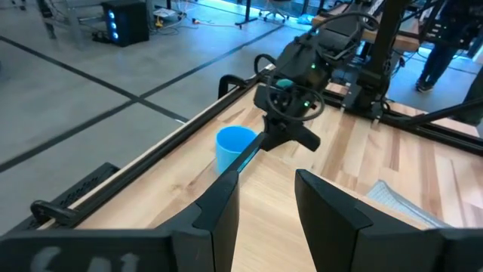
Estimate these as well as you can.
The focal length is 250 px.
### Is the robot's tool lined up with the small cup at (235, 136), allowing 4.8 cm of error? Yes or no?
No

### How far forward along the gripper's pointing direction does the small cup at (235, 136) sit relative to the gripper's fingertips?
Roughly 0.387 m.

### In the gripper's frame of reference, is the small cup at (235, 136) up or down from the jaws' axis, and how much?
Down 0.116 m.

